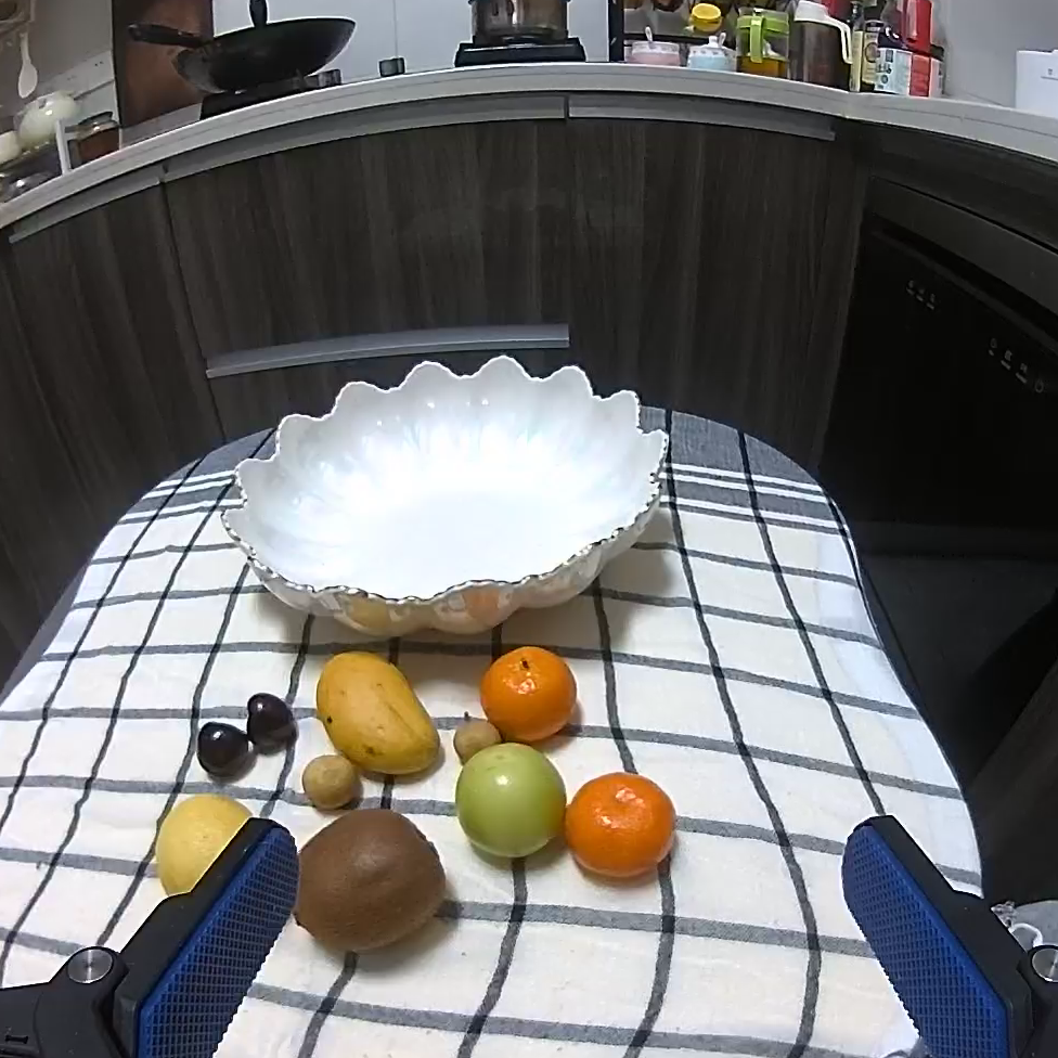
Q: Does nudging the dishwasher at (x=1007, y=392) on its left side, as the camera sees it, move it farther or closer, relative to the green apple at (x=507, y=789)?
A. closer
B. farther
A: B.
Q: If the arm was aimed at the dishwasher at (x=1007, y=392) but stopped at the kiwi at (x=370, y=873), on which side of its target did it miss, left or right?
A. left
B. right
A: A.
Q: Would cropping away the left half of this picture keep the kiwi at (x=370, y=873) in view?
A. no
B. yes
A: A.
Q: Splitting the photo down the middle, which half would be safe to throw away if the lemon at (x=194, y=833) is needed, left or right?
A. right
B. left
A: A.
